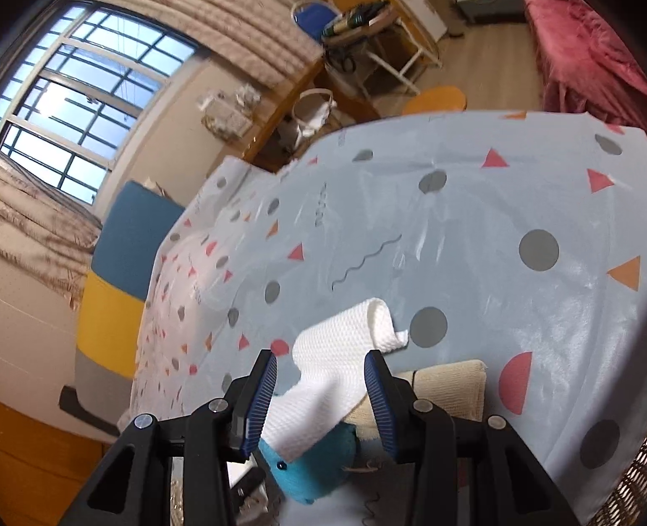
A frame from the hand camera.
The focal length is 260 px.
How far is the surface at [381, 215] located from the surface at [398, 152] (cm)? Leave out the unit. 8.8
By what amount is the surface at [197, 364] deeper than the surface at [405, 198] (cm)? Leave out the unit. 17.0
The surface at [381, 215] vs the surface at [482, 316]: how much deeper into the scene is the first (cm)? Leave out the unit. 10.2
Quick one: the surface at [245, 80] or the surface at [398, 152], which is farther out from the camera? surface at [245, 80]
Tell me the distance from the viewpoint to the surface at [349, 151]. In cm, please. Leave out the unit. 33.8
